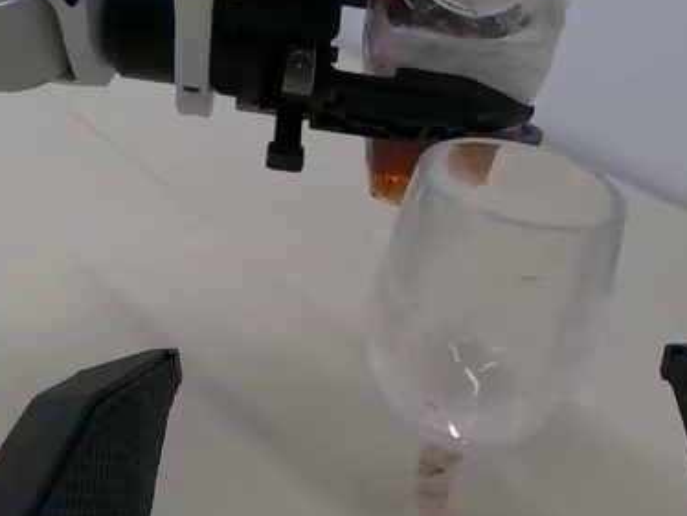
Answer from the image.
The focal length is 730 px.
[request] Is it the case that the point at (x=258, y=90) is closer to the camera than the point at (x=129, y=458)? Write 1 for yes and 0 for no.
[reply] 0
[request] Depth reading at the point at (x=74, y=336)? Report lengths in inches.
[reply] 14.5 inches
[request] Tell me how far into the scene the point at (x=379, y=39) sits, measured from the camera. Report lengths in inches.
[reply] 8.6 inches
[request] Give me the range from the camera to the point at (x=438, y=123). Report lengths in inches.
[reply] 9.0 inches
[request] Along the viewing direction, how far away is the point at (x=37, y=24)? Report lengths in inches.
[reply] 8.6 inches
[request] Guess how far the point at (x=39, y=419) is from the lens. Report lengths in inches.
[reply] 2.9 inches
